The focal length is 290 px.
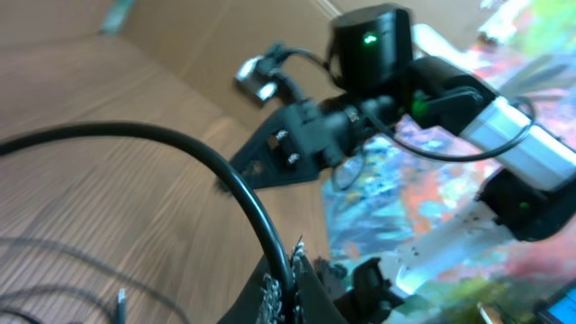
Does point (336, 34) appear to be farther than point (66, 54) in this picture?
No

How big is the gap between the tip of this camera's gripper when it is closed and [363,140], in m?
0.221

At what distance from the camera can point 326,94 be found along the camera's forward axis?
894 mm

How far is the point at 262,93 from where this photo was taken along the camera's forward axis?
29.2cm

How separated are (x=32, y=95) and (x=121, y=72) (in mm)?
250

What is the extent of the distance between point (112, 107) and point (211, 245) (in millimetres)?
360

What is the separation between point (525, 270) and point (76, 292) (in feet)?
5.119

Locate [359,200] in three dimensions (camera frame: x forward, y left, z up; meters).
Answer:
(1.128, -0.274, -0.144)

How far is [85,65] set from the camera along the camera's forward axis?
0.646 metres

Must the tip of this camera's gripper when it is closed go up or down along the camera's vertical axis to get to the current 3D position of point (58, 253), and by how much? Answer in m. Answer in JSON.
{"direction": "down", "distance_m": 0.077}

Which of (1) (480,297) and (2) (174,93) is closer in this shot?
(2) (174,93)

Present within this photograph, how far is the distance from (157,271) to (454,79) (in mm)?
444

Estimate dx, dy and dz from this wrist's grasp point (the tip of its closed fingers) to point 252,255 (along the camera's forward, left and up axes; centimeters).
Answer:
(47.8, 7.0, -14.7)

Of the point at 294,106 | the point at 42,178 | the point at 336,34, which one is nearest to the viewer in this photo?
the point at 294,106

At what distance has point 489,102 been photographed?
29.7cm

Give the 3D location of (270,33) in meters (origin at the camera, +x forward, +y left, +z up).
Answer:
(0.825, 0.051, 0.366)

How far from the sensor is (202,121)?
80.7cm

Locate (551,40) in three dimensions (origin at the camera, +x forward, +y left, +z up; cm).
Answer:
(82.5, -74.9, 34.8)

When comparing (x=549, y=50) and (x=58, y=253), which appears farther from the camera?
(x=549, y=50)

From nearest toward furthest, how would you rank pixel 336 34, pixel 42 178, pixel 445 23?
pixel 336 34
pixel 42 178
pixel 445 23

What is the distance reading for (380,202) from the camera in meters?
1.130

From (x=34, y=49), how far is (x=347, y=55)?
64.7 cm

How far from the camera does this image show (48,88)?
52.8 centimetres

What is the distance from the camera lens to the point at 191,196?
0.575 m

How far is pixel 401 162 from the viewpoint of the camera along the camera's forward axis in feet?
3.442

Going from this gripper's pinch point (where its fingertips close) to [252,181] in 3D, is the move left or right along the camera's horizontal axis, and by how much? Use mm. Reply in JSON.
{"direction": "left", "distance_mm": 29}

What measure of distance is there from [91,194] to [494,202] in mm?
599
